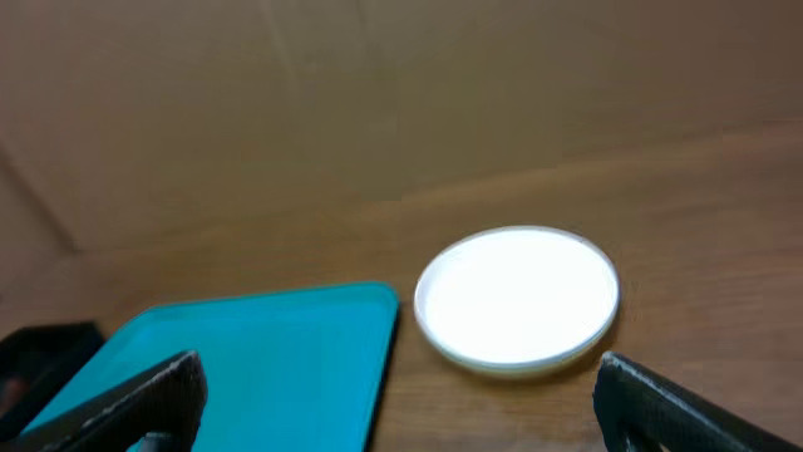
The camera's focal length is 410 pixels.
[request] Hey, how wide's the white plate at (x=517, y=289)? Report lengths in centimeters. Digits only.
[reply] 17.9
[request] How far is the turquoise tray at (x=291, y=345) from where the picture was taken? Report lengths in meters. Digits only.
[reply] 0.445
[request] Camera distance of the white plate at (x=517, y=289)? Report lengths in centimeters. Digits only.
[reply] 40.9
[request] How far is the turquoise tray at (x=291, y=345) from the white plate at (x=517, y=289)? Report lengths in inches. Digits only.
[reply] 9.8
